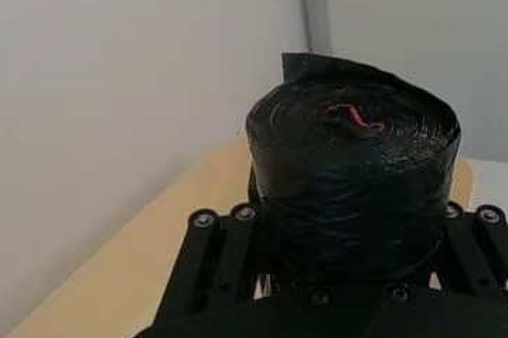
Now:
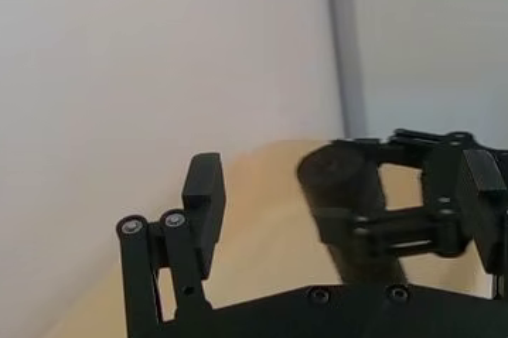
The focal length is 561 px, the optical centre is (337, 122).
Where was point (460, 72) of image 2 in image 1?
[434, 65]
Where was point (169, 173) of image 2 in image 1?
[134, 170]
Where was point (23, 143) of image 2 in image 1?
out of view
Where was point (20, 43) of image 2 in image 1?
out of view
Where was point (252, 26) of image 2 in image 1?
[221, 18]
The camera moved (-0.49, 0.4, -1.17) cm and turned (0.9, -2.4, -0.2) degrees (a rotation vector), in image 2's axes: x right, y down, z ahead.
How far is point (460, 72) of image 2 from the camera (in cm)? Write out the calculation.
Match in image 1: (434, 65)
Lens distortion: small
Without the rotation = (434, 65) rotated by (-0.9, 2.4, 0.2) degrees = (458, 74)
Parallax in x = 458 − 460 = -2 px, too small to triangulate
Estimated depth ≈ 81.6 cm
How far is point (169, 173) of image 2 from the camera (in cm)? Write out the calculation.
Match in image 1: (134, 170)
Lens distortion: small
Without the rotation = (134, 170) rotated by (-0.9, 2.4, 0.2) degrees = (160, 177)
Parallax in x = 160 − 169 = -9 px, too small to triangulate
Estimated depth ≈ 52.5 cm
